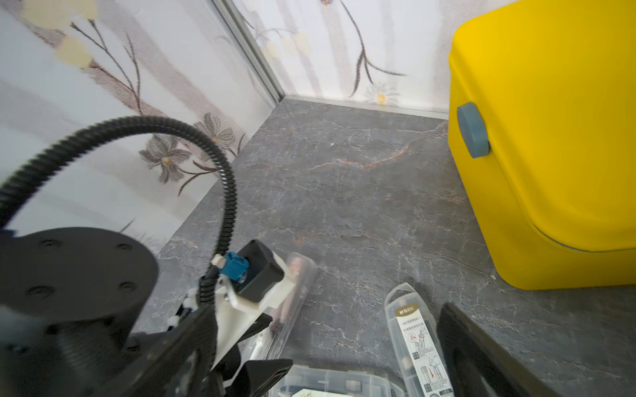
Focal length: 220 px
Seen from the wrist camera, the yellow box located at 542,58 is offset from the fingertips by 16.5 cm right.
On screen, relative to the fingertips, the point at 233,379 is lower.
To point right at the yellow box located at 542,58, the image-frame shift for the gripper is up.
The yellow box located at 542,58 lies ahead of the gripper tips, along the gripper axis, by 13.3 cm.
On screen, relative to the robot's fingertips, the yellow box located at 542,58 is higher.
